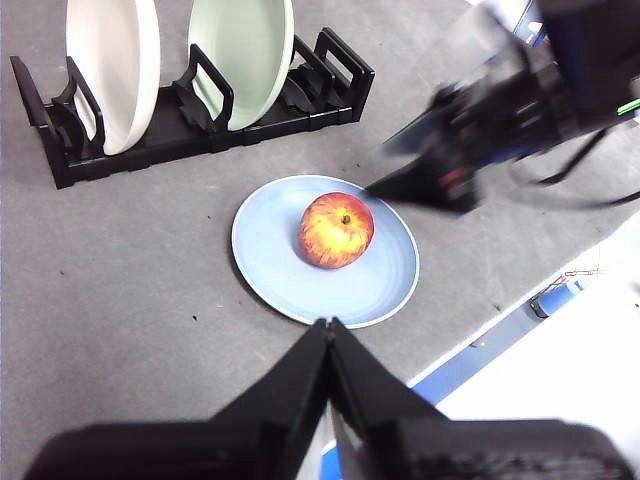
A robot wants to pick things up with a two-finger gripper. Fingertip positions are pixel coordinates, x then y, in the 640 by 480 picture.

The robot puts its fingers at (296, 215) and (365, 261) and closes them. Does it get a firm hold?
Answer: Yes

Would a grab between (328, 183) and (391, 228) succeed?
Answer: No

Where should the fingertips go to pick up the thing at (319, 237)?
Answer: [[295, 215], [372, 253]]

